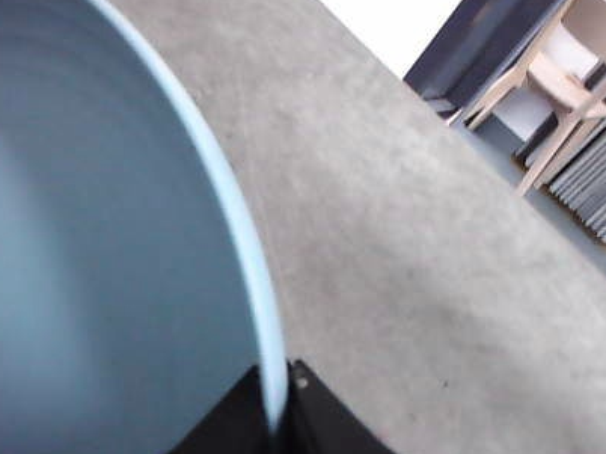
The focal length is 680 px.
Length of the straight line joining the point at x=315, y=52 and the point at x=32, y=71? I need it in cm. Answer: 63.1
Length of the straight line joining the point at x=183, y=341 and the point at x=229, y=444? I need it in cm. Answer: 5.5
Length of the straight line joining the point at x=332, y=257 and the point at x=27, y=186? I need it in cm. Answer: 34.9
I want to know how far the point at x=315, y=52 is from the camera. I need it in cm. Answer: 76.3
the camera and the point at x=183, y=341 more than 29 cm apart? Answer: no
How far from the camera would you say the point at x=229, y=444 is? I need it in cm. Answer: 9.5
